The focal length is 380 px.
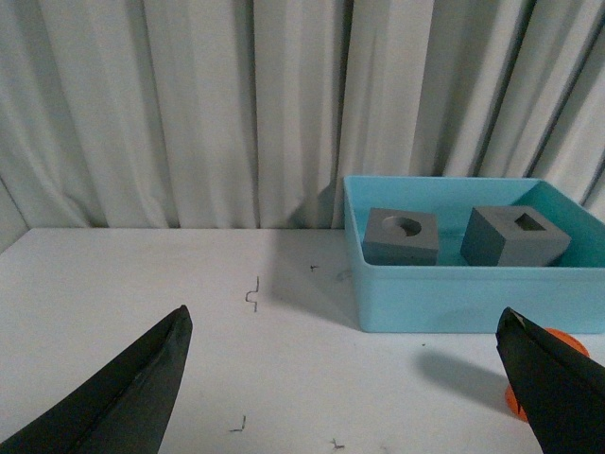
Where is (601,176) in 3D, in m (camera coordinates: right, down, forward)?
(0.485, -0.091, 0.605)

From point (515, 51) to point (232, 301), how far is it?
509 mm

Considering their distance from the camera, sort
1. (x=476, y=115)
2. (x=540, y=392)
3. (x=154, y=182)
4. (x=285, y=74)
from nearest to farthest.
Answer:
1. (x=540, y=392)
2. (x=285, y=74)
3. (x=476, y=115)
4. (x=154, y=182)

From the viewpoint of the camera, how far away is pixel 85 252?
0.583 m

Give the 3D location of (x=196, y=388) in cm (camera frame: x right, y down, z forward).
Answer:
(-10.8, 15.8, 38.2)

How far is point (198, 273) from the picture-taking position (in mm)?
541

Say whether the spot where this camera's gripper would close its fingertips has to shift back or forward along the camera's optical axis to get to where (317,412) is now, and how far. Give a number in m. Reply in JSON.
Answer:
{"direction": "forward", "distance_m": 0.259}

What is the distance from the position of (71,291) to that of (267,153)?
331 mm

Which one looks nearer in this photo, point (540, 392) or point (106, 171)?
point (540, 392)

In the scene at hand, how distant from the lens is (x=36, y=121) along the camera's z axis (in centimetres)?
54.1

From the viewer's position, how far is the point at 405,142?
0.554 m

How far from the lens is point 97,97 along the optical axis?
1.672 feet

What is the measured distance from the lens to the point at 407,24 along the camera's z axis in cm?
45.8

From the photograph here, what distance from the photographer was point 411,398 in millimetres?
373

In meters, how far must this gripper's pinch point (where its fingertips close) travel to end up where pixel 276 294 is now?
0.410

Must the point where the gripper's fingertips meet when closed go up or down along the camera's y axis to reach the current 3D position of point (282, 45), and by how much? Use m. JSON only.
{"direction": "up", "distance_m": 0.255}

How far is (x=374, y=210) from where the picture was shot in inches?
20.57

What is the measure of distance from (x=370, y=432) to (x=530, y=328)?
301 millimetres

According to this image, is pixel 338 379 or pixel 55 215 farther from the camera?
pixel 55 215

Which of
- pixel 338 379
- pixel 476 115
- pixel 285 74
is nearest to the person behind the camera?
pixel 338 379

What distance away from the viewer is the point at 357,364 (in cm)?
40.9

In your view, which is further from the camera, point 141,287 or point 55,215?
point 55,215

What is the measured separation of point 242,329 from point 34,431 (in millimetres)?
401

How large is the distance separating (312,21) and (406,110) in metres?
0.172

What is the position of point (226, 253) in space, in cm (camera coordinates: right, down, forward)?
(-11.7, 3.1, 58.4)

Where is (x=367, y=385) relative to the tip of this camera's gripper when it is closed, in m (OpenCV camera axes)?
(0.058, 0.136, 0.285)

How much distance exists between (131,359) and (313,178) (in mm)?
527
